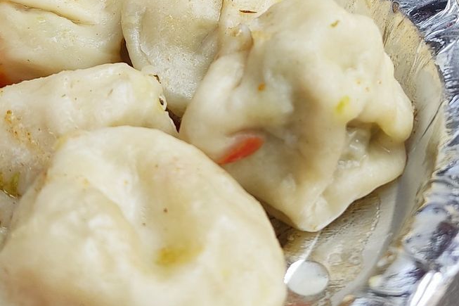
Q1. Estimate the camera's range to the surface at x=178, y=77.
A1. 28.2 centimetres.

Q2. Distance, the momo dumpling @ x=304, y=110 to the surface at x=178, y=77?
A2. 3.4 centimetres.

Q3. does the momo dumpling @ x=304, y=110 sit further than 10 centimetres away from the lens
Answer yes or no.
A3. Yes.

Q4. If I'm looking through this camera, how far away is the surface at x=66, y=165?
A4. 24.4 centimetres.

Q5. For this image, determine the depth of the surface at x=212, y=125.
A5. 26.1 centimetres.

